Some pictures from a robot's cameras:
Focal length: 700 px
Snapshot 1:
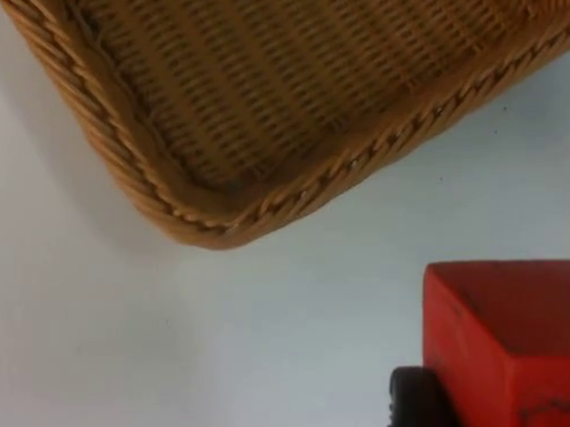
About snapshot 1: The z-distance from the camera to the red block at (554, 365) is 7.6 cm.
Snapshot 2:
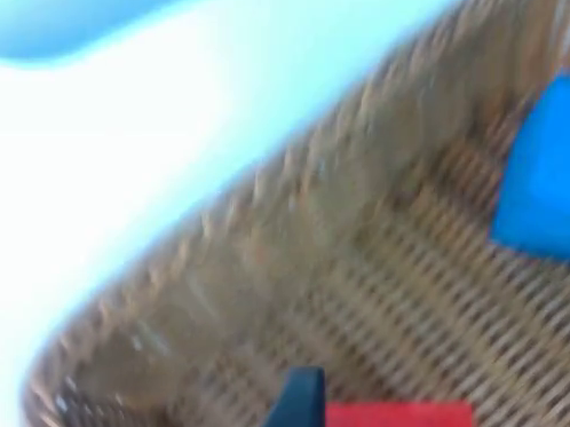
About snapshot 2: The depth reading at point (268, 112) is 32.4 cm.
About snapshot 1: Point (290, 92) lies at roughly 35.2 cm from the camera.
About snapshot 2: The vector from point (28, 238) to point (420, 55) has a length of 18.1 cm.
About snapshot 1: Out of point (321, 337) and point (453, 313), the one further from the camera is point (321, 337).
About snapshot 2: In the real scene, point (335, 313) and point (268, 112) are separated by 10.0 cm, point to point.
